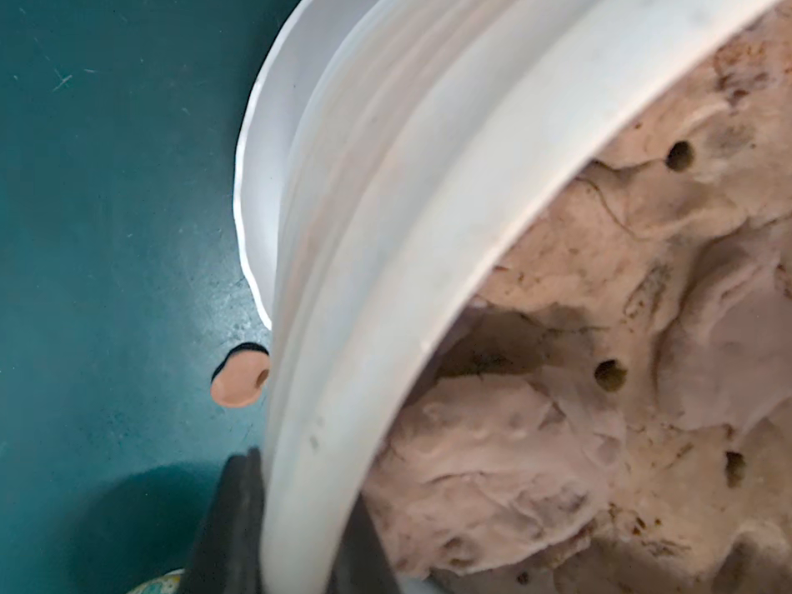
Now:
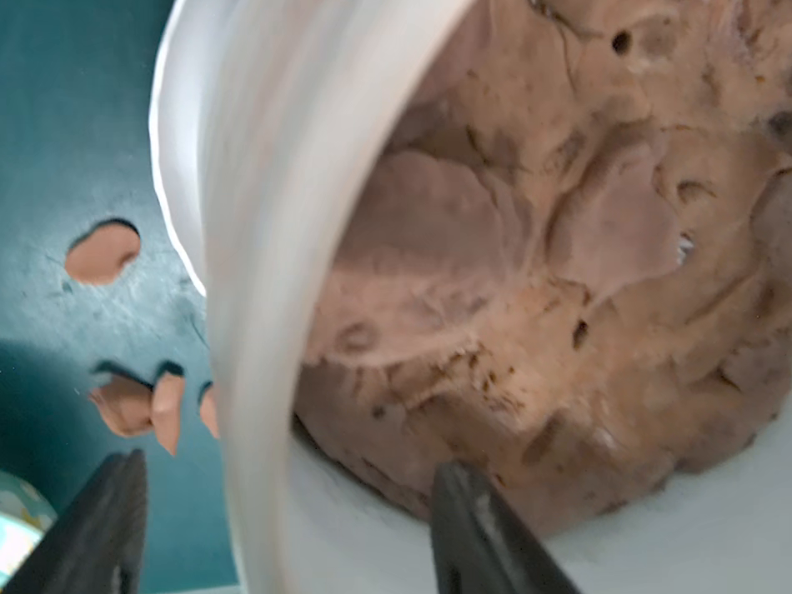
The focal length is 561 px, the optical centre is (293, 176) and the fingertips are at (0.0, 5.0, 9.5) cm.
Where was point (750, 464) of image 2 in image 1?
out of view
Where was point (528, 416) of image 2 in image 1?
[700, 556]
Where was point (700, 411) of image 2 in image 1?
out of view
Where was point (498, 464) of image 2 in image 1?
out of view
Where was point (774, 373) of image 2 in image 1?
out of view
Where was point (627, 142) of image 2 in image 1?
[723, 261]
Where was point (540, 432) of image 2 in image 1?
[726, 564]
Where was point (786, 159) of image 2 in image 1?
out of view
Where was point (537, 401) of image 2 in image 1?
[703, 543]
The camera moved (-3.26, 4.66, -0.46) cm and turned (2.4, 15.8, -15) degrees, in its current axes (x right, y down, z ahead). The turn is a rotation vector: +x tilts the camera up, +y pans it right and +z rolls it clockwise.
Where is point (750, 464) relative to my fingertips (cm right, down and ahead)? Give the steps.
Same point in image 1: out of view, so can't triangulate
Estimated depth ≈ 17.5 cm
Right of the camera ≈ 14.3 cm
Down from the camera ≈ 8.4 cm
Offset = (right, down, depth) - fingertips = (14.3, 8.4, 17.5) - (0.0, 5.0, 9.5) = (14.3, 3.4, 8.0) cm
Would closing now pinch that exact spot? no
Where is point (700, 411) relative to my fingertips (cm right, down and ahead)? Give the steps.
Same point in image 1: out of view, so can't triangulate
Estimated depth ≈ 16.7 cm
Right of the camera ≈ 12.2 cm
Down from the camera ≈ 6.6 cm
Offset = (right, down, depth) - fingertips = (12.2, 6.6, 16.7) - (0.0, 5.0, 9.5) = (12.2, 1.6, 7.2) cm
Would closing now pinch that exact spot? no
